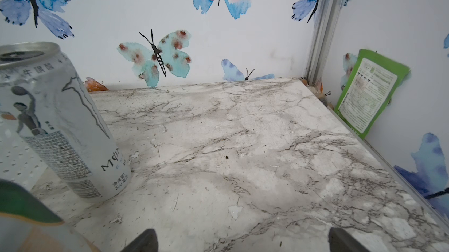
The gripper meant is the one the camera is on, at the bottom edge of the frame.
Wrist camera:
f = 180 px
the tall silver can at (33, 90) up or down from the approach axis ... up
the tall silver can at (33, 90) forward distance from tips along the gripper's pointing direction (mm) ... 63
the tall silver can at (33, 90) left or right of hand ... left
